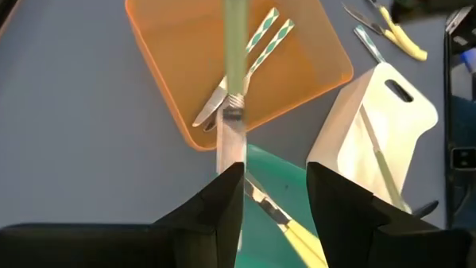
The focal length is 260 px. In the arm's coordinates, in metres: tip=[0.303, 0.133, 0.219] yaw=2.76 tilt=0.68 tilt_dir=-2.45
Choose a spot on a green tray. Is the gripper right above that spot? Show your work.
Green tray: at (267, 251)
Where the gripper would land: (193, 184)
Error right in the picture ≈ 0.099 m
Error up in the picture ≈ -0.085 m
Picture right, in the arm's axes = (cos(yaw), sin(yaw)) = (cos(2.76), sin(2.76)) = (-0.928, 0.372)
Picture up, in the arm's axes = (-sin(yaw), cos(yaw)) = (-0.372, -0.928)
Move = error right · picture right + error up · picture up = 0.099 · (-0.928, 0.372) + (-0.085) · (-0.372, -0.928) = (-0.060, 0.116) m
New position = tip + move = (0.303, 0.133) + (-0.060, 0.116) = (0.243, 0.249) m
Distance to move = √((-0.060)² + 0.116²) = 0.131 m
Lined up (within 0.02 m)? 0.131 ≥ 0.02, so no
